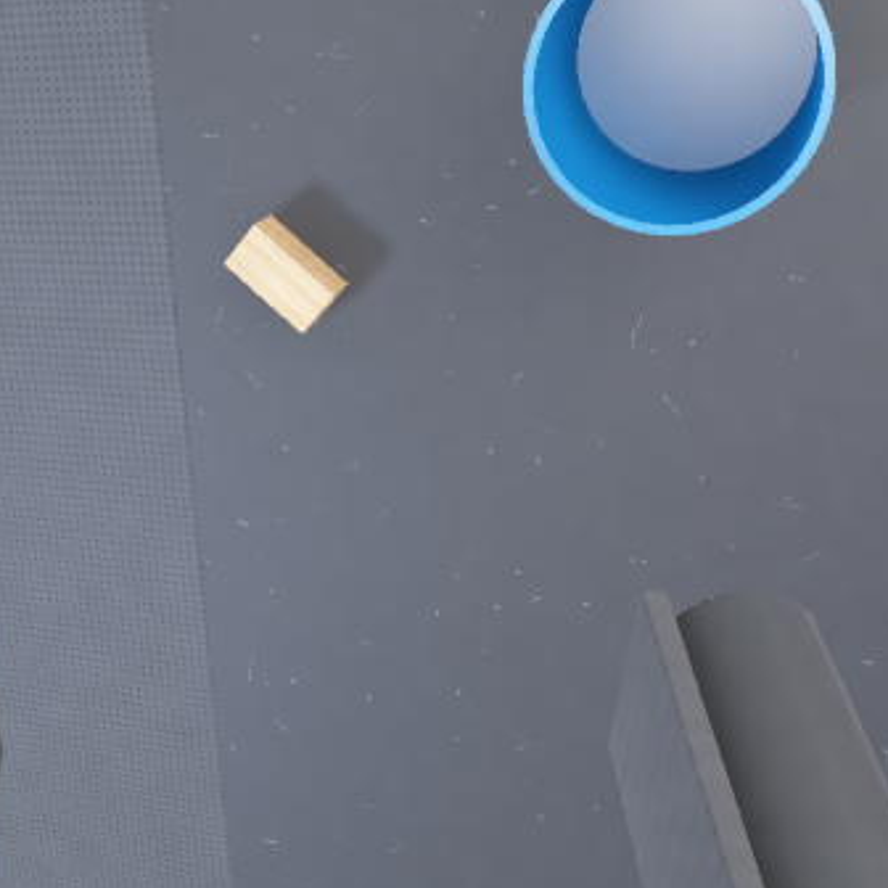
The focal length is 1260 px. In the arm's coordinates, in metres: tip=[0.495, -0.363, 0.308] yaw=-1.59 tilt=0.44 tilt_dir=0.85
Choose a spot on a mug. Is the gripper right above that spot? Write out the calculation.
Mug: pixel (675, 67)
Spot straight below the gripper: (666, 102)
Gap right in the picture ~ 0.003 m
Gap up in the picture ~ 0.012 m
Picture right, in the arm's axes = (cos(yaw), sin(yaw)) = (cos(-1.59), sin(-1.59)) = (-0.019, -1.000)
Picture up, in the arm's axes = (-sin(yaw), cos(yaw)) = (1.000, -0.019)
Move = gap right * picture right + gap up * picture up = 0.003 * (-0.019, -1.000) + 0.012 * (1.000, -0.019) = (0.012, -0.003) m
Goal = tip + move = (0.495, -0.363) + (0.012, -0.003) = (0.507, -0.366) m
Length of the move = sqrt(0.012**2 + (-0.003)**2) = 0.012 m
Lined up (within 0.02 m)? 0.012 < 0.02, so yes
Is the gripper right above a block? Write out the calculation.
Block: pixel (286, 273)
Spot straight below the gripper: (666, 102)
Gap right in the picture ~ -0.142 m
Gap up in the picture ~ -0.073 m
Picture right, in the arm's axes = (cos(yaw), sin(yaw)) = (cos(-1.59), sin(-1.59)) = (-0.019, -1.000)
Picture up, in the arm's axes = (-sin(yaw), cos(yaw)) = (1.000, -0.019)
Move = gap right * picture right + gap up * picture up = -0.142 * (-0.019, -1.000) + (-0.073) * (1.000, -0.019) = (-0.070, 0.143) m
Goal = tip + move = (0.495, -0.363) + (-0.070, 0.143) = (0.425, -0.220) m
Length of the move = sqrt((-0.070)**2 + 0.143**2) = 0.159 m
Lined up (within 0.02 m)? 0.159 >= 0.02, so no
